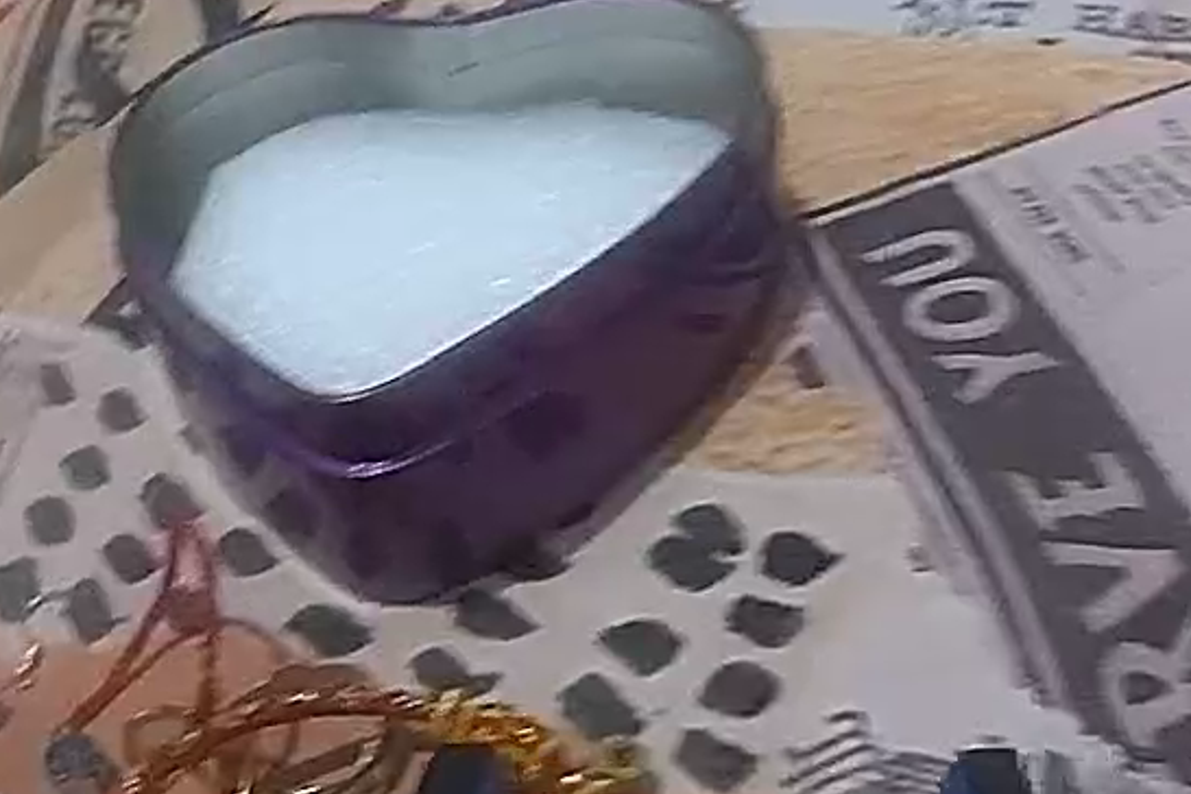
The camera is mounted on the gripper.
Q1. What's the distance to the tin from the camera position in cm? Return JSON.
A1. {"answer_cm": 15.6}

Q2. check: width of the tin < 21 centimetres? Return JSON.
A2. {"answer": true}

